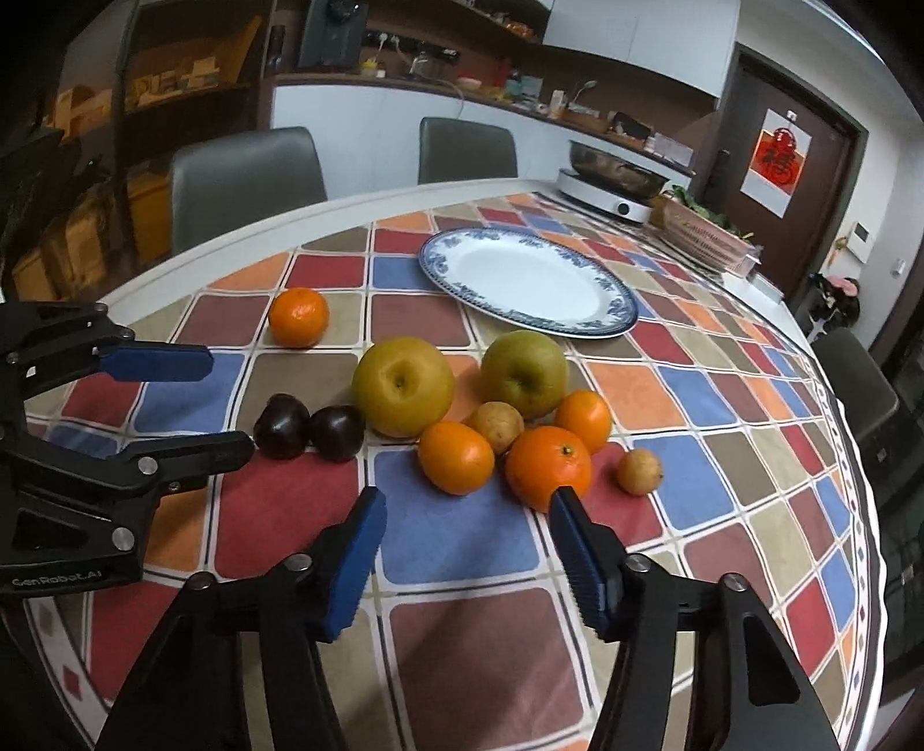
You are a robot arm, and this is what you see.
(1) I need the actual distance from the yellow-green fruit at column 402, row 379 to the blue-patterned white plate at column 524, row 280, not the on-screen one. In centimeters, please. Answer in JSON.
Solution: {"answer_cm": 22.0}
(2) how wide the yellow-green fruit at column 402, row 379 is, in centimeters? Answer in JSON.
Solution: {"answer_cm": 4.4}
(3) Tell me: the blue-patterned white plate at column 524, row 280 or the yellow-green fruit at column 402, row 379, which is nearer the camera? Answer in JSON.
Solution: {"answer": "yellow-green fruit"}
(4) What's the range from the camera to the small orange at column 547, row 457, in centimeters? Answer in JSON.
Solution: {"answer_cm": 14.9}
